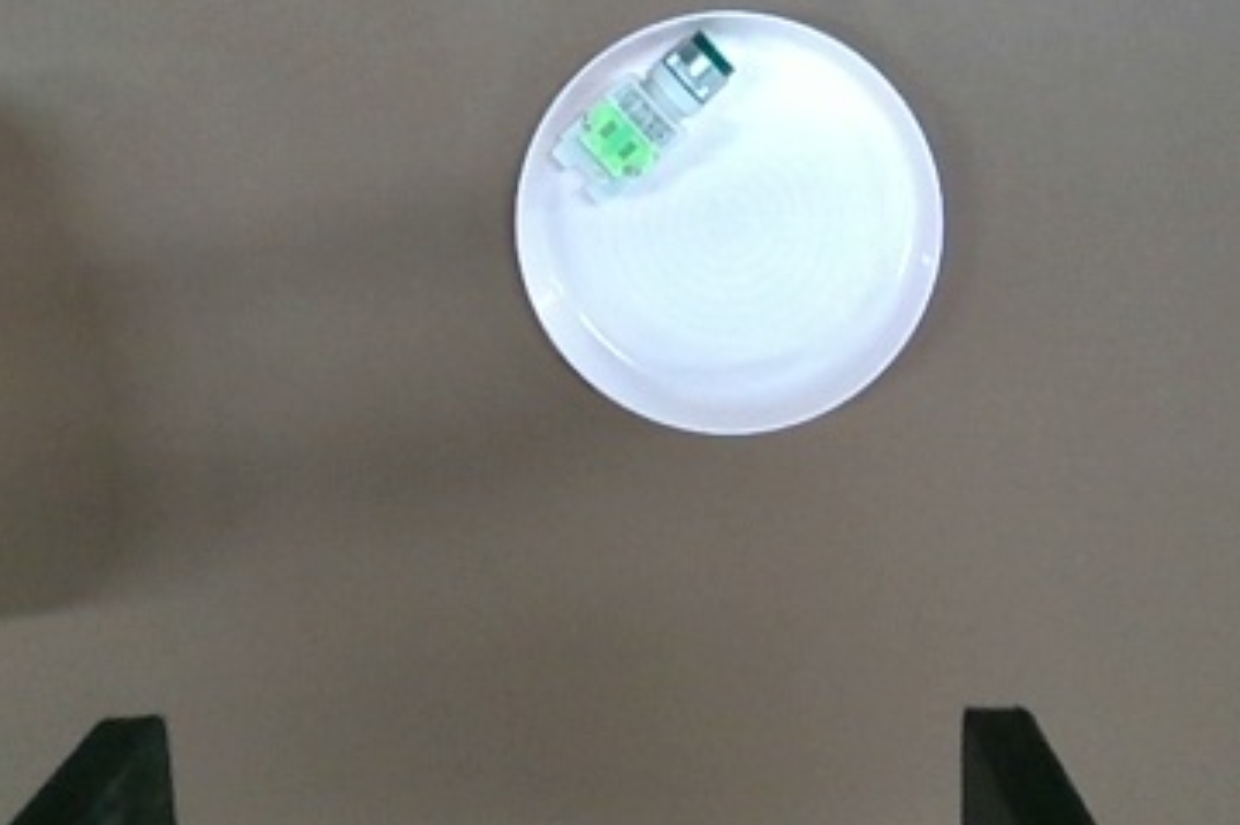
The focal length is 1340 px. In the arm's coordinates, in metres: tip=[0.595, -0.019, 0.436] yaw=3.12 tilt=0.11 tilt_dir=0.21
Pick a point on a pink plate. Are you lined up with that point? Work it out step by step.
Pink plate: pixel (751, 267)
Going straight down, the gripper lands at: (732, 245)
Offset right in the picture: about 0.008 m
Offset up in the picture: about -0.011 m
Picture right, in the arm's axes = (cos(yaw), sin(yaw)) = (cos(3.12), sin(3.12)) = (-1.000, 0.022)
Picture up, in the arm's axes = (-sin(yaw), cos(yaw)) = (-0.022, -1.000)
Move = offset right * picture right + offset up * picture up = 0.008 * (-1.000, 0.022) + (-0.011) * (-0.022, -1.000) = (-0.008, 0.011) m
New position = tip + move = (0.595, -0.019) + (-0.008, 0.011) = (0.587, -0.008) m
Length of the move = sqrt((-0.008)^2 + 0.011^2) = 0.014 m
Lined up (within 0.02 m)? 0.014 < 0.02, so yes
